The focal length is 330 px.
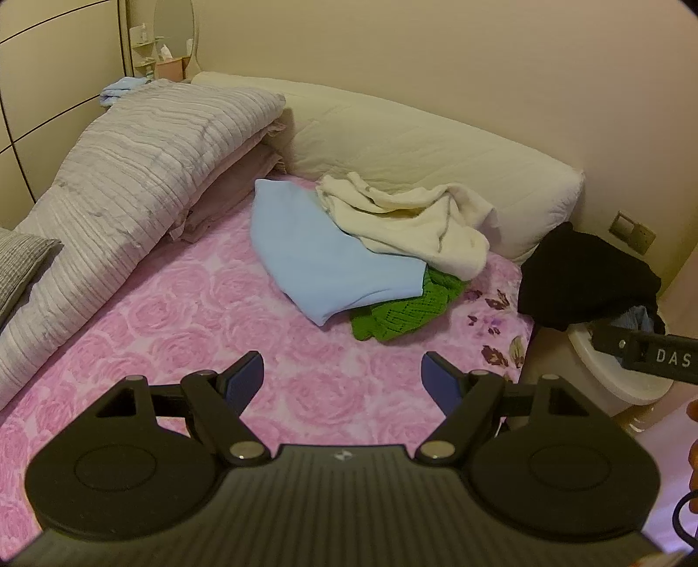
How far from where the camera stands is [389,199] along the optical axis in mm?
778

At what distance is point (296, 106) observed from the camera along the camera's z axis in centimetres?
89.5

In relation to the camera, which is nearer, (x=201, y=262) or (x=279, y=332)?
(x=279, y=332)

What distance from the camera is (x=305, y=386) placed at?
564 mm

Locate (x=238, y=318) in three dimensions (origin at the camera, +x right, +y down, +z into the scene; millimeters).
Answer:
(-215, 78, 659)

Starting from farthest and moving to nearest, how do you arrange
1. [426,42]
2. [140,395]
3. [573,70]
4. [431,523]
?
[426,42] > [573,70] > [140,395] > [431,523]

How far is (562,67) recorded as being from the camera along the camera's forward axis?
568mm

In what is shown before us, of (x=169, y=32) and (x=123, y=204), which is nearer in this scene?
(x=123, y=204)

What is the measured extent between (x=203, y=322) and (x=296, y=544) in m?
0.668

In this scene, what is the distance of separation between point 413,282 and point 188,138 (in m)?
0.624

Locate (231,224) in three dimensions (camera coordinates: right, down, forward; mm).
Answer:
(-300, -154, 852)

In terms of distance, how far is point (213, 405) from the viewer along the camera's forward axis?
7.9cm

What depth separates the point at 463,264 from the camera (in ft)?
2.086

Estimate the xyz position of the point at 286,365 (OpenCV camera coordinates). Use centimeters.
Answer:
(-10.4, 15.9, 59.4)

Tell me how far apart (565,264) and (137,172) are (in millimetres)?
1067

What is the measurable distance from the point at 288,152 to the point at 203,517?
104.7 centimetres

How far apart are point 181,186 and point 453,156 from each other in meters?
0.679

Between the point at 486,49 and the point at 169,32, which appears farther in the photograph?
the point at 169,32

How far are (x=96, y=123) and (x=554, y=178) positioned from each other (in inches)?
57.25

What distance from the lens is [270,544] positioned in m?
0.038

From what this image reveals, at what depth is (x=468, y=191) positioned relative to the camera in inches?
27.72

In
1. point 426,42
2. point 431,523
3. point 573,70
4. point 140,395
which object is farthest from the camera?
point 426,42

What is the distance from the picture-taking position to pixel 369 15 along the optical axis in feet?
2.430
